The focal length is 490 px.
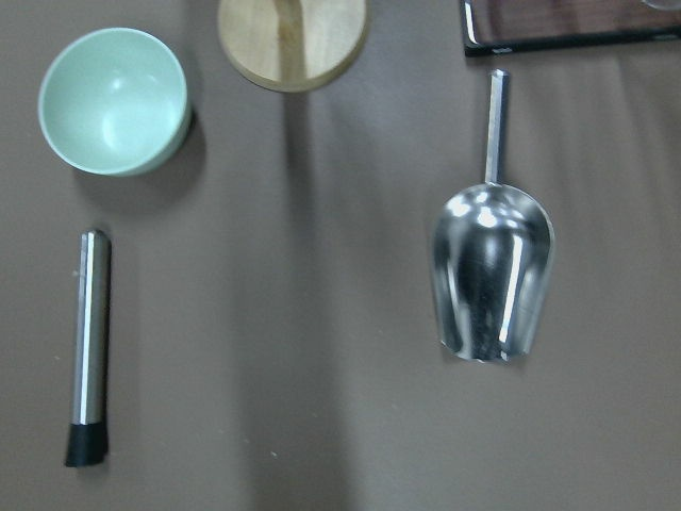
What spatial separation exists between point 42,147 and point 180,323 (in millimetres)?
230

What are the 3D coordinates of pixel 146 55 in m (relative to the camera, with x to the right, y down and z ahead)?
(-0.181, -0.184, 0.456)

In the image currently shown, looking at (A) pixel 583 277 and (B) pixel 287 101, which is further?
(B) pixel 287 101

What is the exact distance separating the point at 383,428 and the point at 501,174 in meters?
0.238

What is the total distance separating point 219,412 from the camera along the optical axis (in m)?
0.439

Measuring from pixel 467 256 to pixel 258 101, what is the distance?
0.817 feet

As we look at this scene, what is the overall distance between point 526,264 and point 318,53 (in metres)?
0.272

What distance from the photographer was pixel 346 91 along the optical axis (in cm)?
47.2

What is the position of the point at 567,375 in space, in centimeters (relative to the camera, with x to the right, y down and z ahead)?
(19.2, 10.3, 41.9)

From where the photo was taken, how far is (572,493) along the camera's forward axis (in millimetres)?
406

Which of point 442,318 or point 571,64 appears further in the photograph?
point 571,64

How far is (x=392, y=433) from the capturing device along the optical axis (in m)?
0.424

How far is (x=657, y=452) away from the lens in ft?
1.327

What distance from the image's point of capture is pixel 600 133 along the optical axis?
1.461 ft

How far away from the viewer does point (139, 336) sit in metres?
0.455

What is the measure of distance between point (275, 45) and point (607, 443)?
463 mm

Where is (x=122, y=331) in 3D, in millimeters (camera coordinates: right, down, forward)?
(-204, 72, 457)

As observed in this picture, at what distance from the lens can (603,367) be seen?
41.7 cm

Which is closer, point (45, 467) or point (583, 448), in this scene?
point (583, 448)

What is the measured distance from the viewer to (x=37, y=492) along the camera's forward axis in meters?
0.443

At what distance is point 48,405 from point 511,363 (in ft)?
1.380
